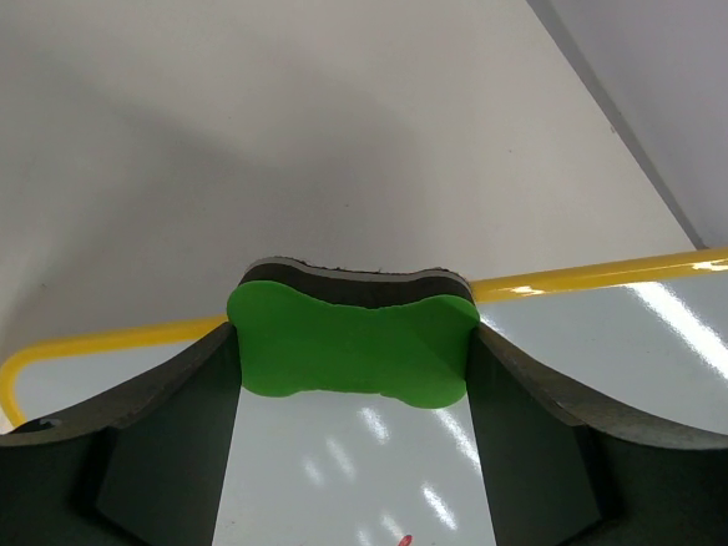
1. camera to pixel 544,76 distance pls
342 mm
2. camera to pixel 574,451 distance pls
76 mm
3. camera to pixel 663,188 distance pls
521 mm
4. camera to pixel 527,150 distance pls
346 mm
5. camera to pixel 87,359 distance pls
173 mm
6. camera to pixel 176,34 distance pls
188 mm
